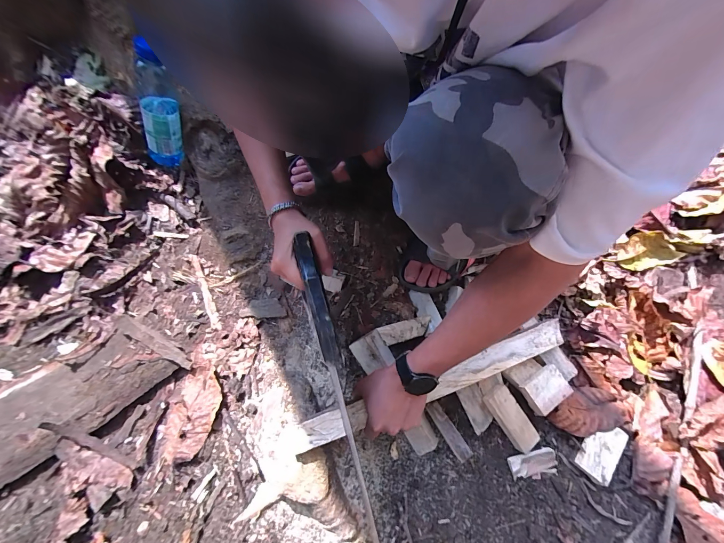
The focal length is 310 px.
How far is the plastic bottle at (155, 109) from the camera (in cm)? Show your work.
Endpoints: (142, 36), (167, 167)
Actual span ≈ 24.6 cm
Span in the image = √((167 - 142)² + (167 - 36)²) = 133 px
Depth = focal length · actual span / span in the image = 310 · 24.6 / 133 = 57.3 cm
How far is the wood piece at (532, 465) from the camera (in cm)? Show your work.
Endpoints: (510, 471), (556, 458)
Actual span ≈ 7.9 cm
Span in the image = √((556 - 510)² + (471 - 458)²) = 48 px
Depth = focal length · actual span / span in the image = 310 · 7.9 / 48 = 51.0 cm
